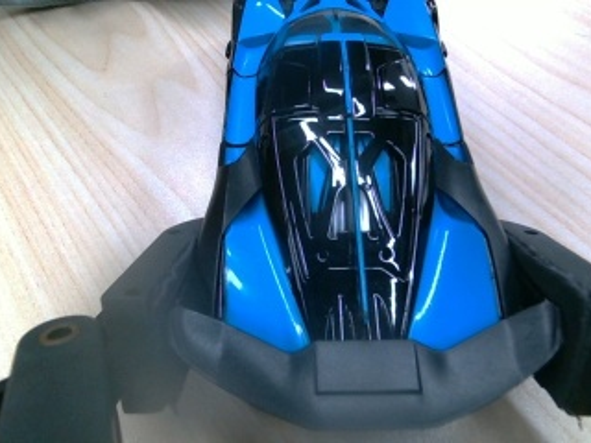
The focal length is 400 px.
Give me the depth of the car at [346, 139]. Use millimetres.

78 millimeters

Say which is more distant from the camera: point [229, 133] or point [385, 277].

point [229, 133]

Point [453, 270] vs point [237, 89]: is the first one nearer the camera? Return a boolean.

true

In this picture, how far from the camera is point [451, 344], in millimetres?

63 millimeters

